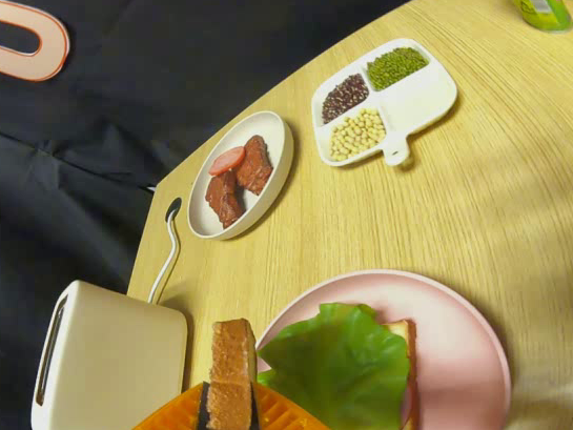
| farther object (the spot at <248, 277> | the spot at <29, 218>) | The spot at <29, 218> |
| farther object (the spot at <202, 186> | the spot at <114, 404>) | The spot at <202, 186> |
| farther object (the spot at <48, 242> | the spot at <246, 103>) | The spot at <48, 242> |
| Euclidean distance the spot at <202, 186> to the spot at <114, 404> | 14.6 inches |
